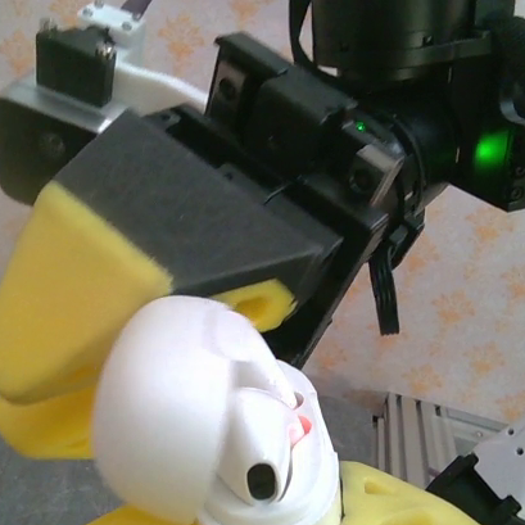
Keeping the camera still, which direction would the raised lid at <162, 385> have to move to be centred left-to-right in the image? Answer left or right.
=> Right
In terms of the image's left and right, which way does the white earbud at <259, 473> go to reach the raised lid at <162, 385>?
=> Left
